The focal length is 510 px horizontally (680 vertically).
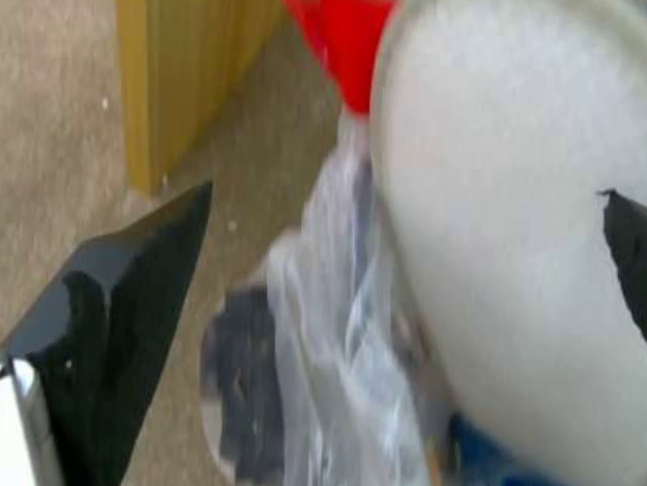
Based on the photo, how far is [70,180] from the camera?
43.9cm

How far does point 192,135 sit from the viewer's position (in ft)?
1.529

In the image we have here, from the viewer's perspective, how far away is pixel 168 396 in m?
0.377

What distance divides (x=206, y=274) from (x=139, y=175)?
3.27 inches

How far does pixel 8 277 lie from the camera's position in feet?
1.303

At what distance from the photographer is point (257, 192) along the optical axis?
465mm

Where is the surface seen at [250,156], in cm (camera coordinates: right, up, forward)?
(-6.8, 6.1, 48.1)

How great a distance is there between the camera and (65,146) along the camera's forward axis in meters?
0.449

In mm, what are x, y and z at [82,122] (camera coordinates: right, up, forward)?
(-211, 80, 461)

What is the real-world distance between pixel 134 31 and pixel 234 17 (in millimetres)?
128

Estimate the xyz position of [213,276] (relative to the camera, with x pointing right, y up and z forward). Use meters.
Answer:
(-0.088, -0.020, 0.422)

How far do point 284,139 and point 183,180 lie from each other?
100 millimetres

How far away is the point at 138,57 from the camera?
1.113 feet

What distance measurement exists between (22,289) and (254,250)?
17.2cm

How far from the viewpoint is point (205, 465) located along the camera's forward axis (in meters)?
0.362

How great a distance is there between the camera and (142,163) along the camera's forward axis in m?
0.414
